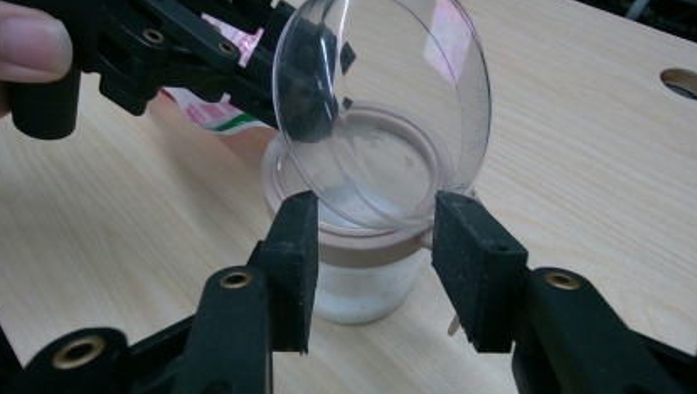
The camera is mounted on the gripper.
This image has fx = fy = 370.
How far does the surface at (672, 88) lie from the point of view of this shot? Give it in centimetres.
Roughly 35.9 cm.
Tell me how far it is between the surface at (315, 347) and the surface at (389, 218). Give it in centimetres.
Roughly 9.8 cm.
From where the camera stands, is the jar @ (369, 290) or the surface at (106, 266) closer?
The jar @ (369, 290) is nearer the lens.
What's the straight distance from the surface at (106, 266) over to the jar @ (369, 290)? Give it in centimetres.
About 16.3 cm.
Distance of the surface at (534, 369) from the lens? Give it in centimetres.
I'd estimate 6.7 cm.
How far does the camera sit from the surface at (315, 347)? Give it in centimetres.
Looks like 19.6 cm.
